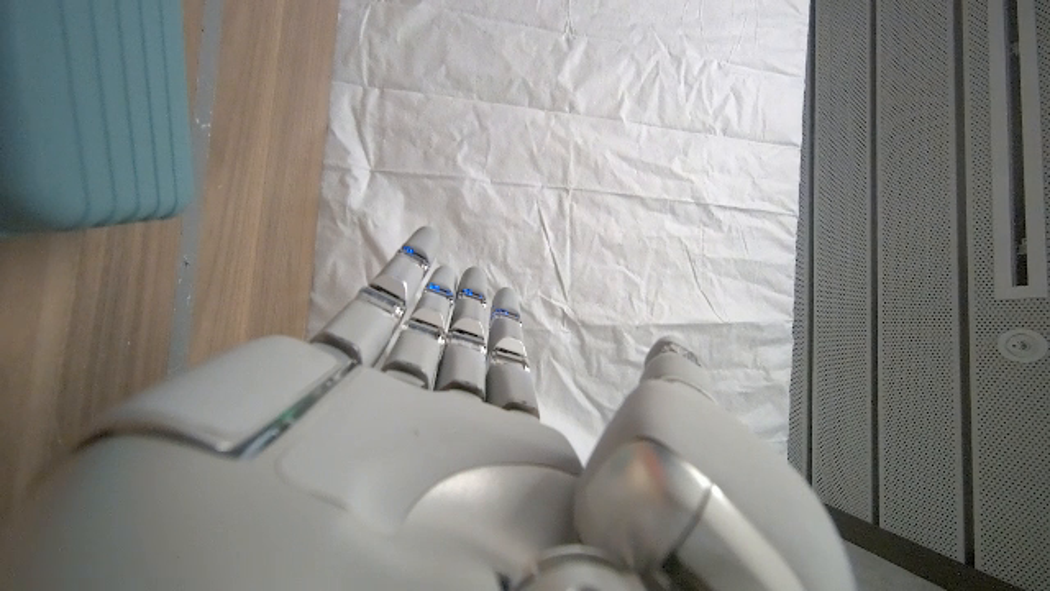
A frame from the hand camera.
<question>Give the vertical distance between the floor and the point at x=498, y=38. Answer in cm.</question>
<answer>Roughly 22.4 cm.</answer>
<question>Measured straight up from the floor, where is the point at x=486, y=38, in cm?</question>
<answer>Roughly 20.5 cm.</answer>
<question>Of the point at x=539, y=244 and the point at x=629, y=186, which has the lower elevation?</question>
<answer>The point at x=539, y=244.</answer>
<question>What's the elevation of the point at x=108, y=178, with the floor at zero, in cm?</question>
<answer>Roughly 4.8 cm.</answer>
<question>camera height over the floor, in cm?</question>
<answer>Roughly 14.6 cm.</answer>
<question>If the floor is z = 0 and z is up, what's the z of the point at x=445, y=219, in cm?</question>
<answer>Roughly 16.5 cm.</answer>
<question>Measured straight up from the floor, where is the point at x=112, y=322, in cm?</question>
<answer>Roughly 0.0 cm.</answer>
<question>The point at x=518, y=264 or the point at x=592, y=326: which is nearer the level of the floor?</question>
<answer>The point at x=518, y=264.</answer>
